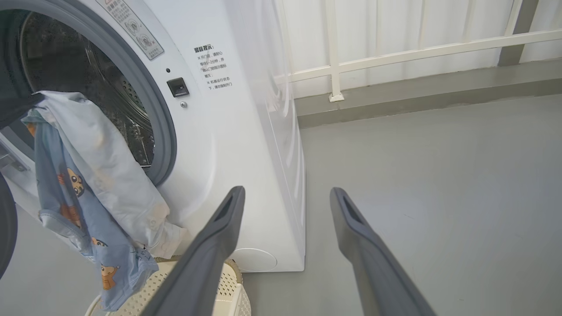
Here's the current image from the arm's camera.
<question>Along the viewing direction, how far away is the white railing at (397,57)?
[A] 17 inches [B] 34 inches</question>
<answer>B</answer>
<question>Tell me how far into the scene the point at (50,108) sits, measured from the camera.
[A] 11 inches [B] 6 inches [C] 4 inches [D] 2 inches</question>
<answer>A</answer>
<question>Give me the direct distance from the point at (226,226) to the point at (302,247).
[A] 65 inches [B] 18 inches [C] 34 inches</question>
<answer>B</answer>
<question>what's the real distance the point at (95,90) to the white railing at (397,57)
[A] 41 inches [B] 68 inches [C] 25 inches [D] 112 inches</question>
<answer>A</answer>
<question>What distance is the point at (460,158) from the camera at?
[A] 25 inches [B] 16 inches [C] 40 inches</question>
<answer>A</answer>
